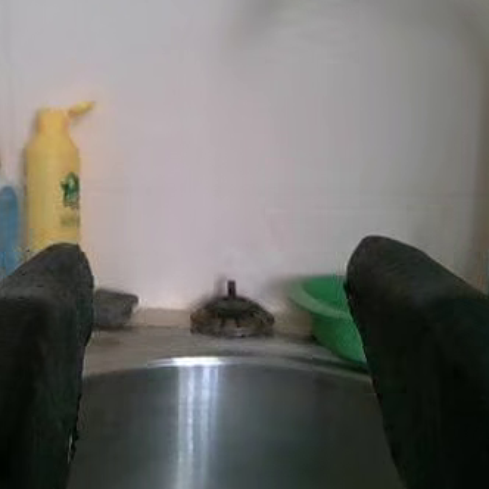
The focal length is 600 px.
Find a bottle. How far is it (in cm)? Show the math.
Pixel: (50, 162)
Opposite edges: (26, 175), (79, 180)
Apparent size = √((79 − 26)² + (180 − 175)²) = 53 px
Actual size ≈ 4.6 cm
Distance = focal length × actual size / apparent size = 600 × 4.6 / 53 = 52.1 cm
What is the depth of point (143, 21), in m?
0.535
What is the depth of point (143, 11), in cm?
53.4
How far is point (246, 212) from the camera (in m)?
0.551
